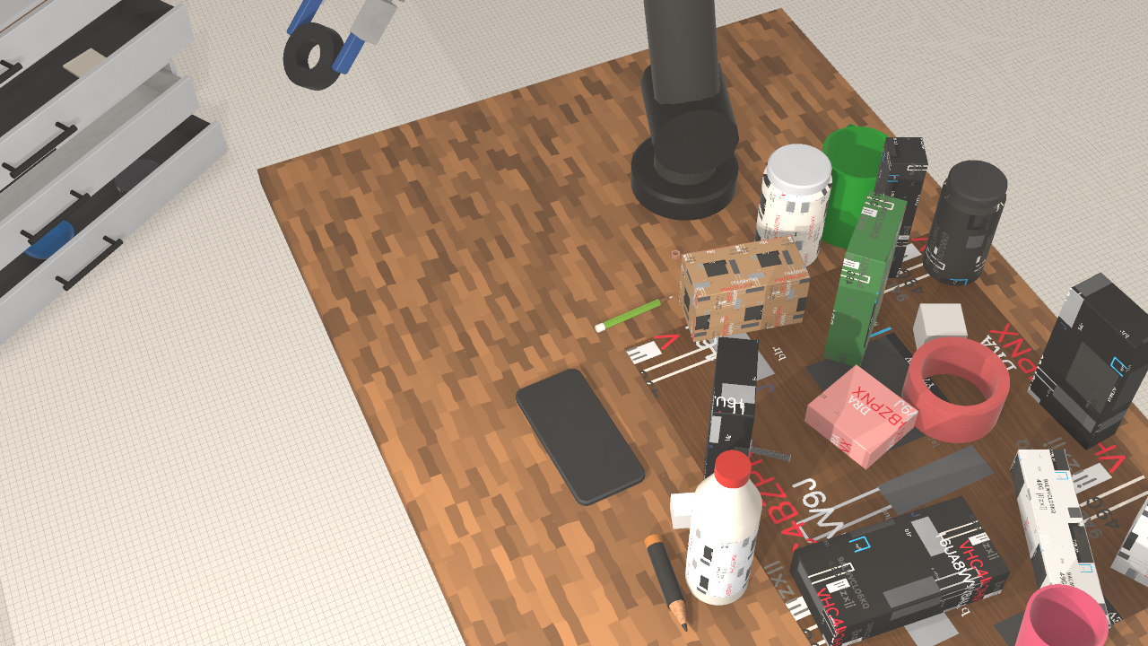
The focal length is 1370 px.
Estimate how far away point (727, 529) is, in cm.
116.7
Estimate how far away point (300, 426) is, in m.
2.187
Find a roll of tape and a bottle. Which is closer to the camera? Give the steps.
Roll of tape: pixel (967, 367), depth ~ 141.9 cm
Bottle: pixel (723, 531), depth ~ 116.9 cm
Comparison: 116.9 < 141.9
Answer: bottle
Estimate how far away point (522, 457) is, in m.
1.376
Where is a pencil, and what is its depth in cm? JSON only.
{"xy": [630, 314], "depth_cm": 148.3}
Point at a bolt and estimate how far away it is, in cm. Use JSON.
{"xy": [769, 453], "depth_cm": 136.2}
